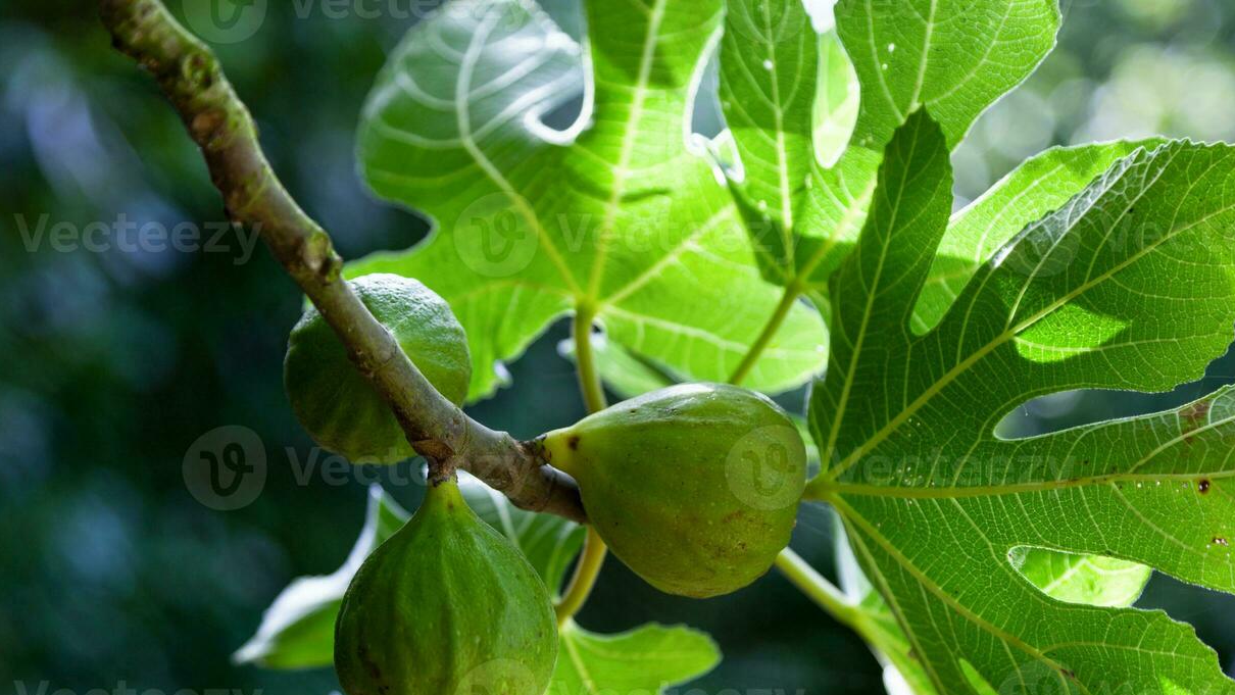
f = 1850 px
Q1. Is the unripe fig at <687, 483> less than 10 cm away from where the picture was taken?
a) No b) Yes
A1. a) No

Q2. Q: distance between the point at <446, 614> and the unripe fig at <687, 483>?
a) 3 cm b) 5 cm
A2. b) 5 cm

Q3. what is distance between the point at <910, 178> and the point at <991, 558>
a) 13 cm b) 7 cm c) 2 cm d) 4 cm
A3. b) 7 cm

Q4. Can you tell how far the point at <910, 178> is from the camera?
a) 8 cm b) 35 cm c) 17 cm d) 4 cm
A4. b) 35 cm

